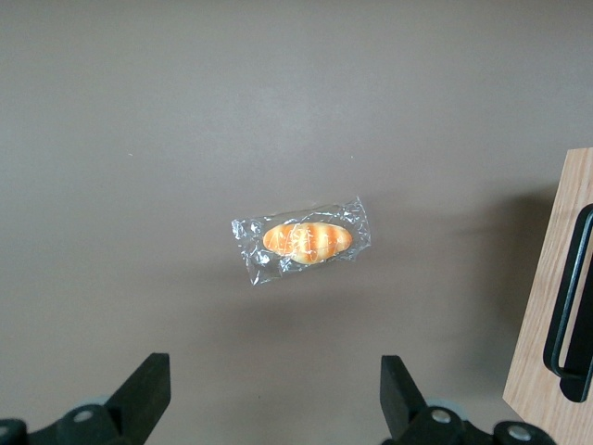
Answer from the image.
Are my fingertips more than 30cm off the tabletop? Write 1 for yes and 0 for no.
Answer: 1
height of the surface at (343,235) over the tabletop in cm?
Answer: about 2.2cm
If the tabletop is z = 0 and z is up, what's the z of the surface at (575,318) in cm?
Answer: about 22.9cm
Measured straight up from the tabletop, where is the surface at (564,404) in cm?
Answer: about 23.2cm
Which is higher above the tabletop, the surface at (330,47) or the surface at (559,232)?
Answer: the surface at (559,232)
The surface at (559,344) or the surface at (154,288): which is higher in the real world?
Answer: the surface at (559,344)
